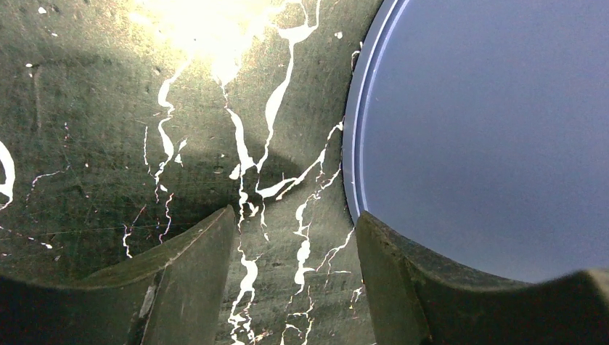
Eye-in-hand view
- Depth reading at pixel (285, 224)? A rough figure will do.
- 169 millimeters
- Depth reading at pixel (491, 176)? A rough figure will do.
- 134 millimeters
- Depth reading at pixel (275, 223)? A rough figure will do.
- 165 millimeters
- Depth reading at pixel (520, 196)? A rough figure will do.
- 128 millimeters
